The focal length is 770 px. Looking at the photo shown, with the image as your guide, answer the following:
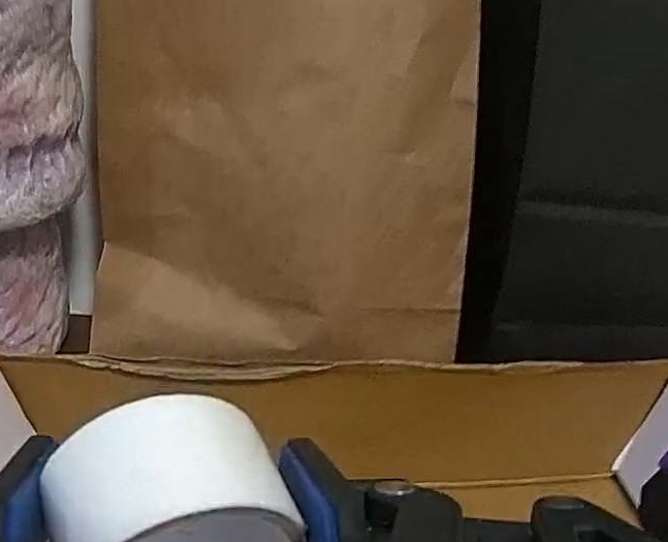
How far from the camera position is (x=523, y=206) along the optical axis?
0.37 meters

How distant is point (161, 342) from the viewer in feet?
1.37

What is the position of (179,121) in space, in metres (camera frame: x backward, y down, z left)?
(-0.393, -0.079, 0.080)

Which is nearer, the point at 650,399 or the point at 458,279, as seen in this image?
the point at 650,399

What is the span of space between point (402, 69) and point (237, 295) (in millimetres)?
150

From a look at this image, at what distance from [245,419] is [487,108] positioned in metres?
0.31

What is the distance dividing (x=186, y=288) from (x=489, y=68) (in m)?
0.21

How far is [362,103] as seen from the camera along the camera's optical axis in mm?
385

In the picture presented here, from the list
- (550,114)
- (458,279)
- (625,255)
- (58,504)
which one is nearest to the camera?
(58,504)

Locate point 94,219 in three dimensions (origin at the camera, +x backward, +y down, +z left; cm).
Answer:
(-44.8, -3.1, 14.4)

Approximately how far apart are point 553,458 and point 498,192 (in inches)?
5.36

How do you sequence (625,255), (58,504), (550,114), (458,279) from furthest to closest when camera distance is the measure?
(458,279) > (625,255) > (550,114) > (58,504)

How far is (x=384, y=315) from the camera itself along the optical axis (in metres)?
0.42

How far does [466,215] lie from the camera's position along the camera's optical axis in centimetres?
41.1

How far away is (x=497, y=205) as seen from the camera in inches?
15.52

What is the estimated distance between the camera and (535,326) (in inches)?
15.59

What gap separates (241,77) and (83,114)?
86 millimetres

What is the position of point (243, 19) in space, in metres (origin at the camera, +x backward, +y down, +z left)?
(-0.375, -0.128, 0.043)

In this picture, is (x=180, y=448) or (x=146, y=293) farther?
(x=146, y=293)

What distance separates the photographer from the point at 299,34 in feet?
1.23

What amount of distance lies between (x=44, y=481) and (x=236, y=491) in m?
0.03

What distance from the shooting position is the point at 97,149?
40.8 cm

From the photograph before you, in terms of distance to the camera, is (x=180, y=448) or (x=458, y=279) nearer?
(x=180, y=448)
